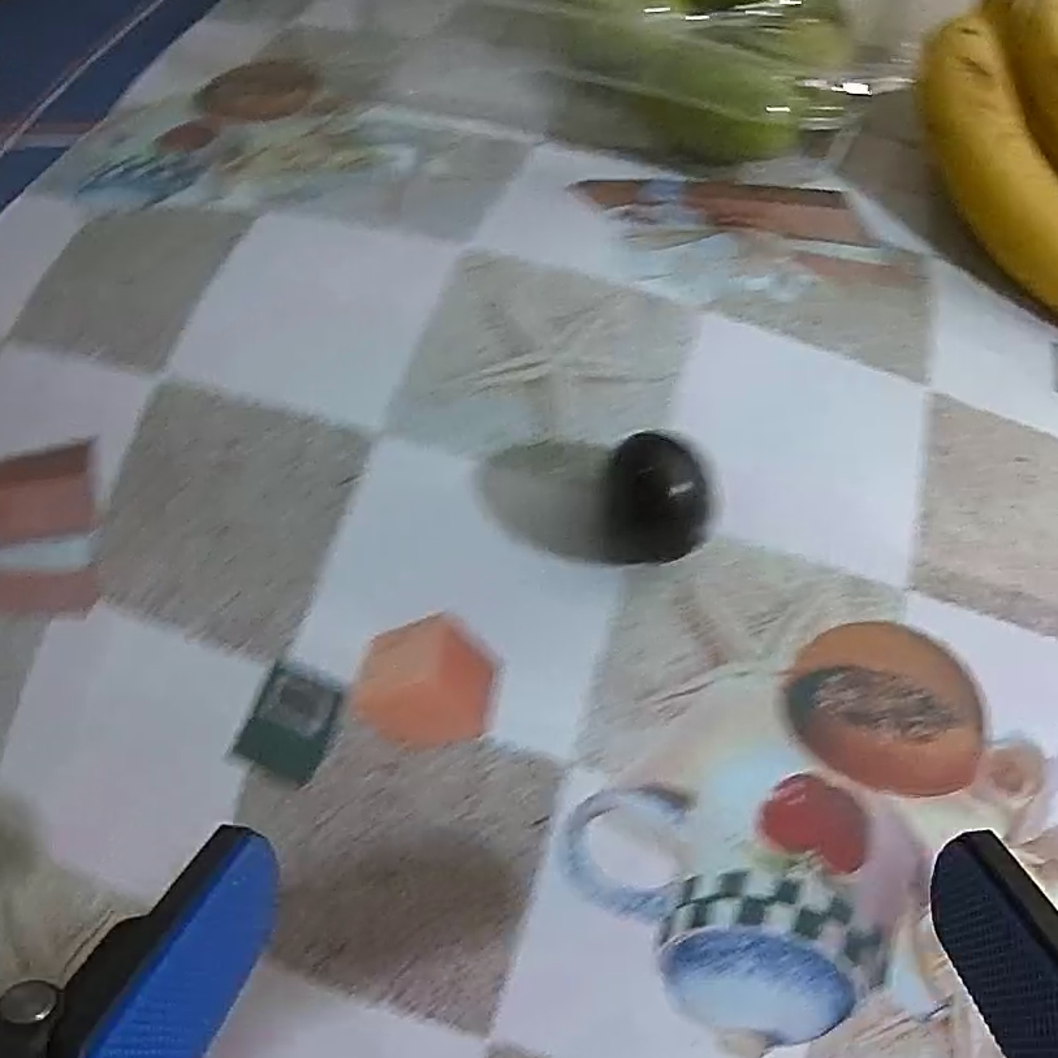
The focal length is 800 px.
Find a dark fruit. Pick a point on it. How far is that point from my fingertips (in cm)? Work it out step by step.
Where the fingertips would meet: pixel (599, 807), depth ≈ 13.1 cm
Dark fruit: pixel (660, 495), depth ≈ 16.3 cm
Forward = object depth - fingertip depth = 16.3 - 13.1 = 3.2 cm
Right of the fingertips ≈ 1.3 cm
Down from the fingertips ≈ -5.6 cm
Total distance = √(forward² + right² + down²) = √(3.2² + 1.3² + (-5.6)²) = 6.6 cm
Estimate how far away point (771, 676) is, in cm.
17.6
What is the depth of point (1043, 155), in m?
0.199
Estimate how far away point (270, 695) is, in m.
0.165
